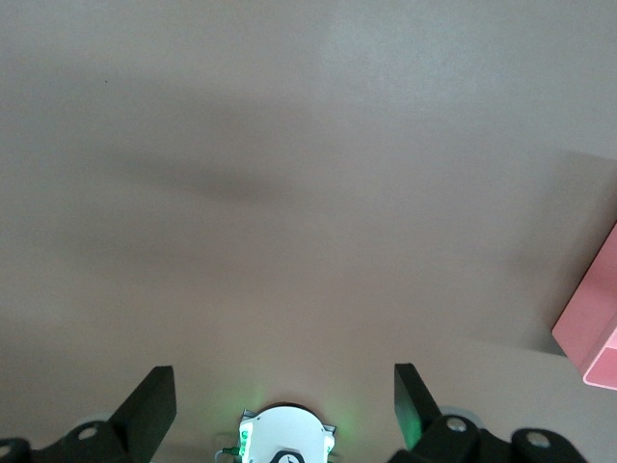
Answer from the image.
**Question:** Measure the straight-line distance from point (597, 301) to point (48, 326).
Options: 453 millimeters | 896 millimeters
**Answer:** 896 millimeters

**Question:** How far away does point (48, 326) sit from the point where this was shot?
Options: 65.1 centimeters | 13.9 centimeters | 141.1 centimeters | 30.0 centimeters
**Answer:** 65.1 centimeters

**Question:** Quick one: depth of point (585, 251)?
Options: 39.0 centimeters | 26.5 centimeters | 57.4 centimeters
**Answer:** 57.4 centimeters

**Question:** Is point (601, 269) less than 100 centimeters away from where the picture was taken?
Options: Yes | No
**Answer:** Yes

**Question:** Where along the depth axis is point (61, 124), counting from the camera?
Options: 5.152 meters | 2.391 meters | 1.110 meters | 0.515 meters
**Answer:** 0.515 meters

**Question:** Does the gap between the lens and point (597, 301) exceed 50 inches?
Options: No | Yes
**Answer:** No

